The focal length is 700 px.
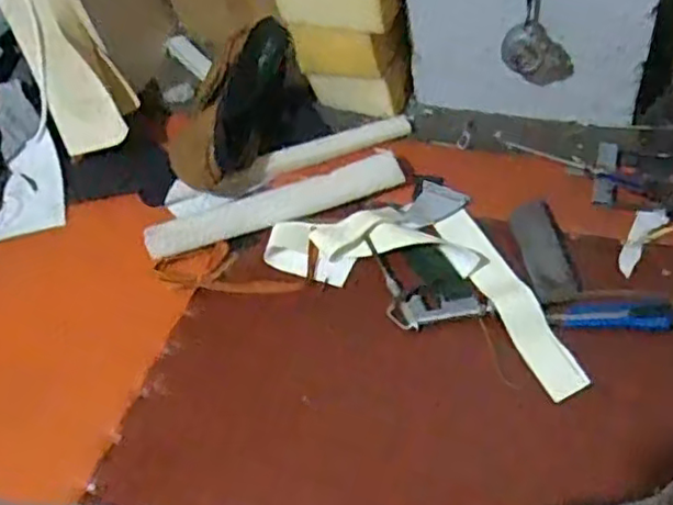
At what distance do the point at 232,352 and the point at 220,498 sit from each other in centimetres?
17.0

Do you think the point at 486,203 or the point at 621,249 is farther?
the point at 486,203

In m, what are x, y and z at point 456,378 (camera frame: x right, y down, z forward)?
(0.138, 0.144, 0.781)

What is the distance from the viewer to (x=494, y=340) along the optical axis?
2.592ft

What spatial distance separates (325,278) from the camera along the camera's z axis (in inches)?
35.12

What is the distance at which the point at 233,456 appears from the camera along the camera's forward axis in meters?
0.778

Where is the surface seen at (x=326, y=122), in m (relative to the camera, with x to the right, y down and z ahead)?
(-0.010, -0.197, 1.077)

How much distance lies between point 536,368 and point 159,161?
61.9 cm

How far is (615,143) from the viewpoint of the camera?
38.44 inches

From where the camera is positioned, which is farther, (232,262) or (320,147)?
(320,147)

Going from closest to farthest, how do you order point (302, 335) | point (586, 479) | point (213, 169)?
point (586, 479), point (302, 335), point (213, 169)

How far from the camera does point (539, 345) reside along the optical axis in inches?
30.44

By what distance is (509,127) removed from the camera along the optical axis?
1031mm

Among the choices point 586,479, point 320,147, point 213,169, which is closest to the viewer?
point 586,479

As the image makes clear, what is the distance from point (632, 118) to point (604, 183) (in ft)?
0.489

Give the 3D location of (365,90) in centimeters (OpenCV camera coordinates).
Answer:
(4.5, -23.2, 101.4)

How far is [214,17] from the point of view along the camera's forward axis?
1.176 metres

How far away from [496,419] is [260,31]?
59.4cm

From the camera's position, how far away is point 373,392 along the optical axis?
2.604 feet

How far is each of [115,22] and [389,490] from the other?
886 millimetres

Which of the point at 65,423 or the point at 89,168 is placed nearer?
the point at 65,423

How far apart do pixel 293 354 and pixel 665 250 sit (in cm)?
48.5

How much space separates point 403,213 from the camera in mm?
926
